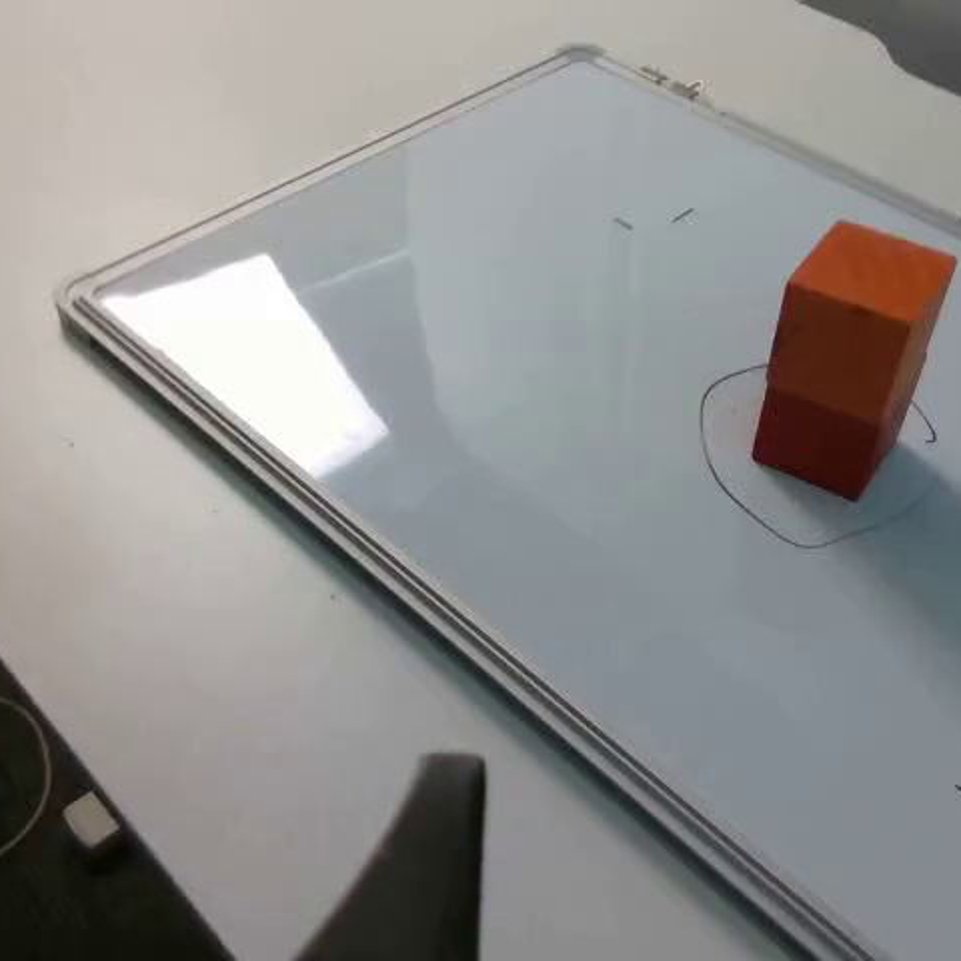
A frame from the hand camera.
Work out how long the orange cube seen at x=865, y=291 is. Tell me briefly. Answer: close to 10.7 cm
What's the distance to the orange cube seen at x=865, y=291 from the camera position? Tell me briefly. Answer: About 46.3 cm.
